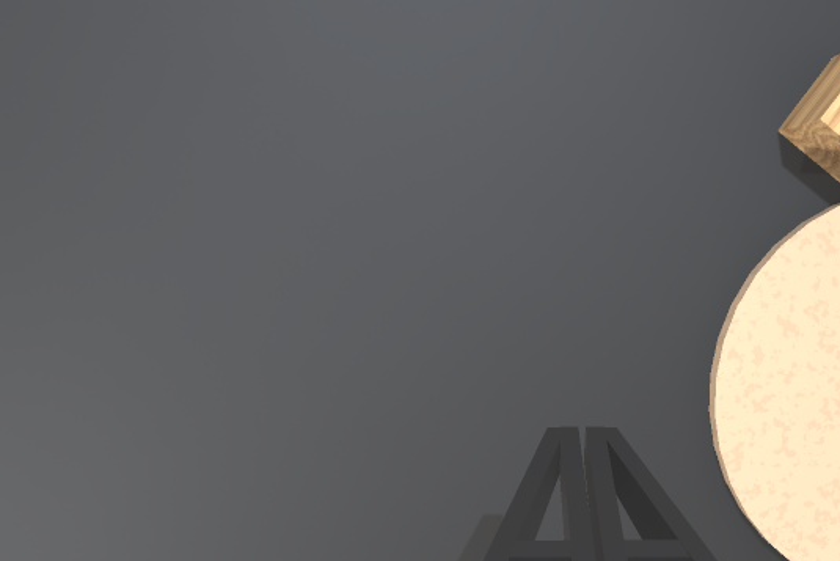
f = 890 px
Prompt: Project the fingertip-to-point at column 36, row 293 vector onto the approach axis: how long is it?
Response: 6.9 centimetres ahead.

Prompt: What translation, sideways and vertical only, points the jaws at the point at column 22, row 25?
Response: 11.2 centimetres to the left and 3.5 centimetres up in the gripper frame.

Prompt: how far ahead along the gripper direction is the point at column 22, row 25
Response: Around 9.3 centimetres forward.

Prompt: Does the end effector have to travel left to line up with the point at column 36, row 293?
Response: yes

Prompt: Is the gripper going to be short of the point at column 828, row 253 even after moving 6 centimetres in the direction it points?
Response: yes

Prompt: how far left or right do the fingers have to go to be in line with the point at column 828, row 253
Response: Roughly 6.3 centimetres to the right for the point at column 828, row 253.

